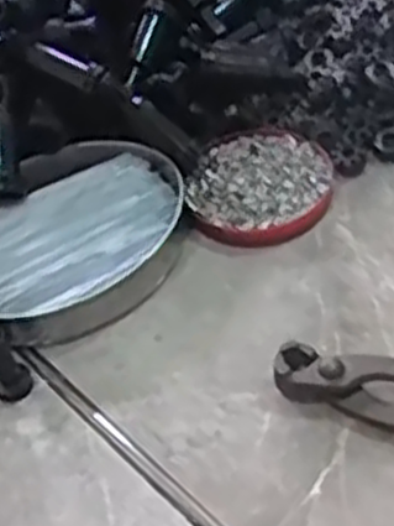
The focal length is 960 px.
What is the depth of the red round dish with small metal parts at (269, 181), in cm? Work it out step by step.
Endpoints: (186, 181), (334, 181)
True span ≈ 8.3 cm
Span in pixels = 334 - 186 = 148 px
Depth = focal length × true span / span in pixels = 960 × 8.3 / 148 = 53.8 cm
